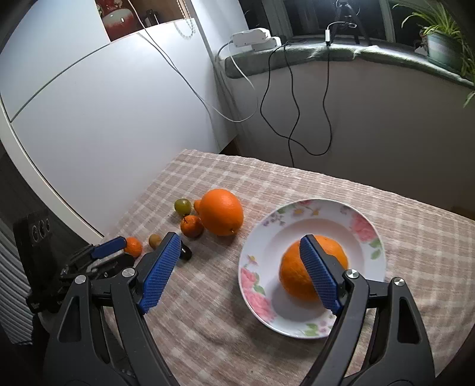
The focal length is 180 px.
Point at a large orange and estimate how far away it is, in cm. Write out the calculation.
Location: (221, 215)
Edges: (221, 188), (221, 235)
Apparent size = 235 − 188 = 47 px
Actual size ≈ 6.8 cm
Depth = focal length × actual size ÷ apparent size = 180 × 6.8 ÷ 47 = 26.0 cm
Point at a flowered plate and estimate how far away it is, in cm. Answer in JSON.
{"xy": [291, 316], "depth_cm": 15.7}
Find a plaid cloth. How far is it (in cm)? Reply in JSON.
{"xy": [208, 338], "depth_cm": 17.3}
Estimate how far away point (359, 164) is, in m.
0.518
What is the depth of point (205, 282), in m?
0.236
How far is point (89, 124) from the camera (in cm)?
30.2
